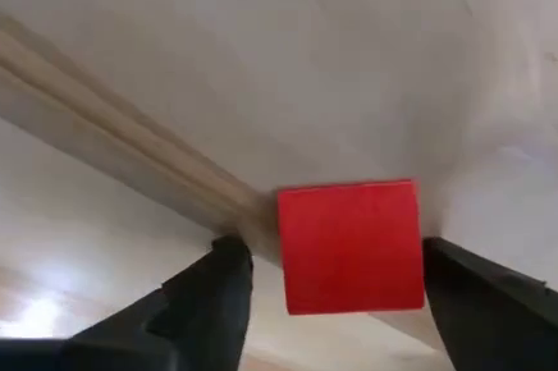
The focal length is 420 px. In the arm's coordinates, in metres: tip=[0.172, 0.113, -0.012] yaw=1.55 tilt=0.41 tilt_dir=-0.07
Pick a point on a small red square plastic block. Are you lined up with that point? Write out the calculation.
Small red square plastic block: pixel (350, 246)
Where the gripper would land: (343, 251)
Error right in the picture ~ 0.000 m
Error up in the picture ~ 0.016 m
Picture right, in the arm's axes = (cos(yaw), sin(yaw)) = (cos(1.55), sin(1.55)) = (0.021, 1.000)
Picture up, in the arm's axes = (-sin(yaw), cos(yaw)) = (-1.000, 0.021)
Move = error right * picture right + error up * picture up = 0.000 * (0.021, 1.000) + 0.016 * (-1.000, 0.021) = (-0.016, 0.000) m
Goal = tip + move = (0.172, 0.113) + (-0.016, 0.000) = (0.156, 0.113) m
Length of the move = sqrt((-0.016)**2 + 0.000**2) = 0.016 m
Lined up (within 0.02 m)? 0.016 < 0.02, so yes
